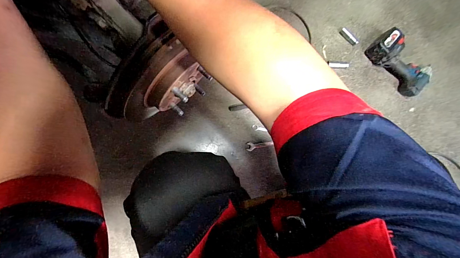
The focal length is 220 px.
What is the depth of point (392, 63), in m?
0.80
